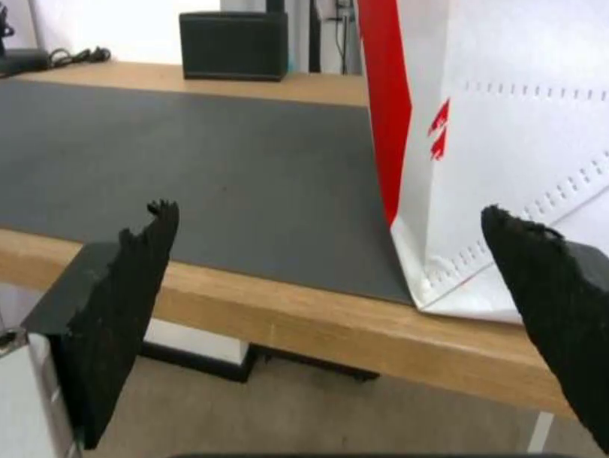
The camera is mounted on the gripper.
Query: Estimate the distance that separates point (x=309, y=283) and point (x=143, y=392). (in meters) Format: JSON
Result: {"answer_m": 1.181}
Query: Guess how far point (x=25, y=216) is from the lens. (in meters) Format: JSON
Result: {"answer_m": 0.307}
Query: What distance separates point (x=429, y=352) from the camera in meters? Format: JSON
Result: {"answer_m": 0.195}
